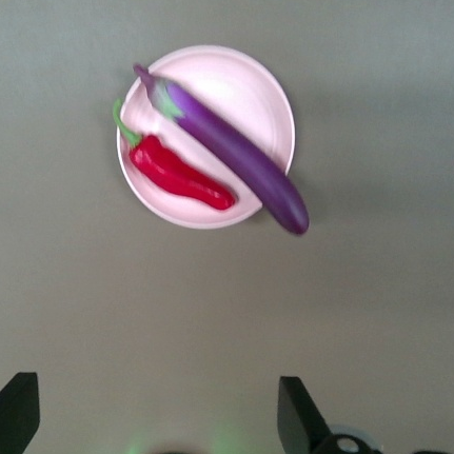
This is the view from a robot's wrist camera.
jaw alignment to the pink plate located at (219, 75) - right 4.8cm, then up 22.3cm
TCP to the eggplant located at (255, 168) along tool axis - 28.1cm
offset from gripper axis to the red chili pepper - left 2.6cm, then up 13.4cm
